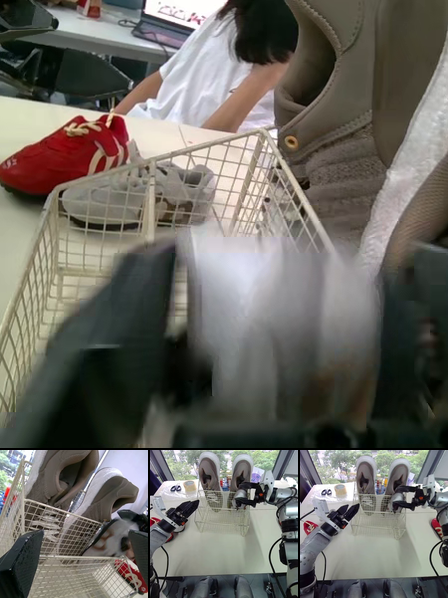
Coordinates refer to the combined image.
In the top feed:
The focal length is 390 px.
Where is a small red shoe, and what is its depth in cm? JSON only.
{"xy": [67, 152], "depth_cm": 43.2}
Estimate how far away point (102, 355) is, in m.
0.06
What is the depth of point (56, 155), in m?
0.42
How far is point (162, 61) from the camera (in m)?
1.03
